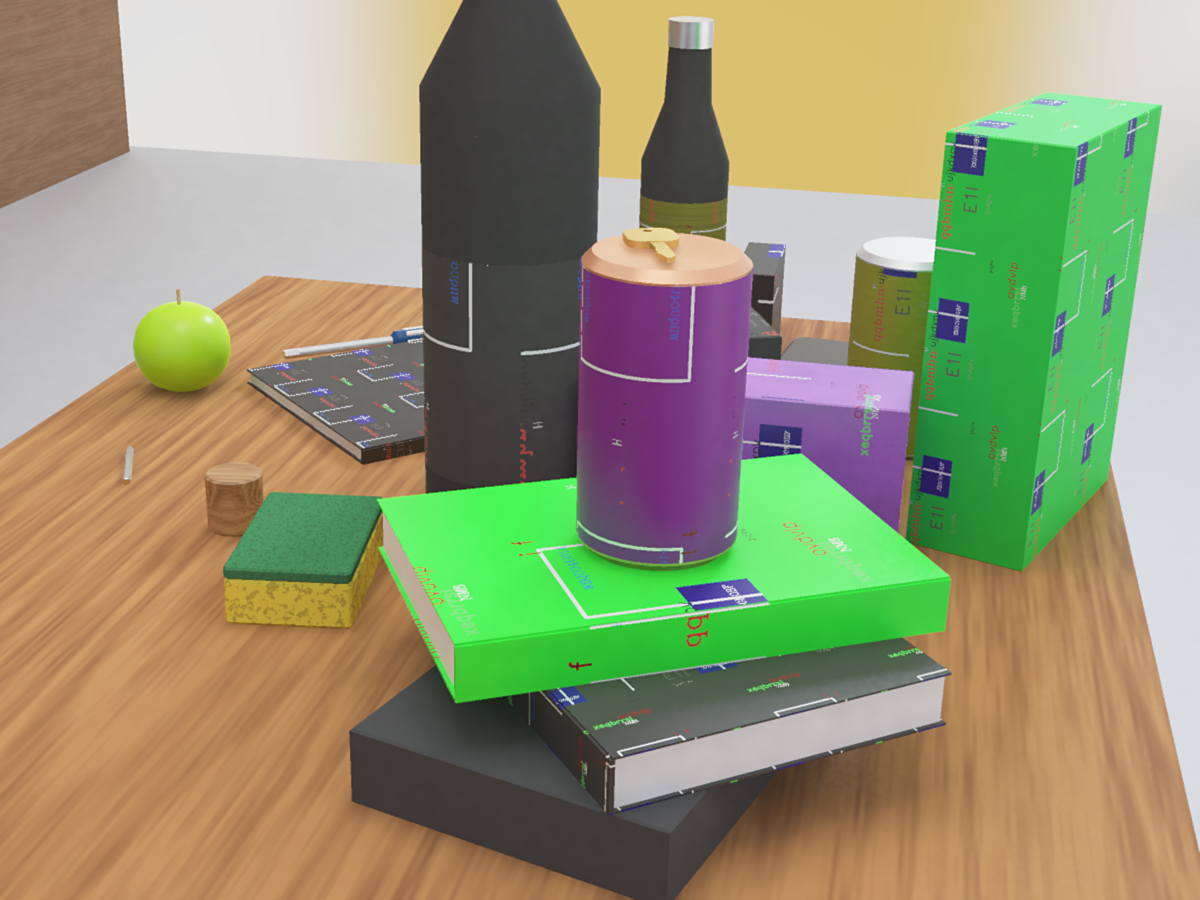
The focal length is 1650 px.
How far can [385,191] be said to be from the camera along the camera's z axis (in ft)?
17.454

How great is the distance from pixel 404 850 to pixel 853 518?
23.6 cm

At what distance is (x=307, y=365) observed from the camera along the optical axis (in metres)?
1.093

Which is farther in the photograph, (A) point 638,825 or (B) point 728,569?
(B) point 728,569

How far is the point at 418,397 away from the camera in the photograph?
1.039 metres

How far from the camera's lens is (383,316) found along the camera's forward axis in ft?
4.051

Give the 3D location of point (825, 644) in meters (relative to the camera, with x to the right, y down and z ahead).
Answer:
(0.088, 0.076, 0.642)

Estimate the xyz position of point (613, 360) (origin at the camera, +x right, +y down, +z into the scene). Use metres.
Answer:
(0.005, -0.034, 0.620)

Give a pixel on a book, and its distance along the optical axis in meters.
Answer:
(611, 621), 0.608 meters

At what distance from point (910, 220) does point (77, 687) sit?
182.37 inches

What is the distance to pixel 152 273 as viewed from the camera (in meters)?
4.343

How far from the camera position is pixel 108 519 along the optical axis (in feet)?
2.879

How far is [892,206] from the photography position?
5.290m

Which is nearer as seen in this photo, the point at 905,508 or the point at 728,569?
the point at 728,569

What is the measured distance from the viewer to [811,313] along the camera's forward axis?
414.1cm

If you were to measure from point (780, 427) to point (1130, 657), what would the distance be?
194 millimetres

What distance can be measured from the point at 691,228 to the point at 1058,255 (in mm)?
360

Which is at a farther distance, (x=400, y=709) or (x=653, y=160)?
(x=653, y=160)
